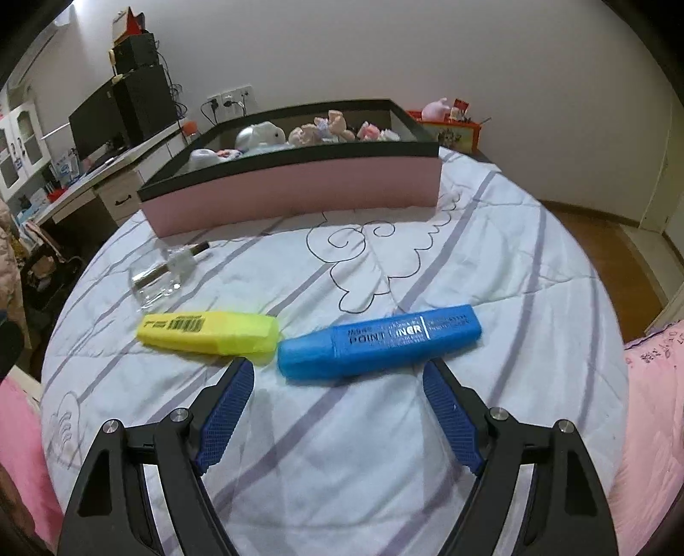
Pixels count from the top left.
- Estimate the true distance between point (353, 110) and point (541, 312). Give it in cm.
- ~35.9 cm
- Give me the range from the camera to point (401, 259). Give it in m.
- ~0.164 m
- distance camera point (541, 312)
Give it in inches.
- ~4.9 in
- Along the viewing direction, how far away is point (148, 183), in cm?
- ~20.0 cm
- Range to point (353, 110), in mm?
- ~323 mm
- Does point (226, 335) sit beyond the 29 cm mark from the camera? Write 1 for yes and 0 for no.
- 0
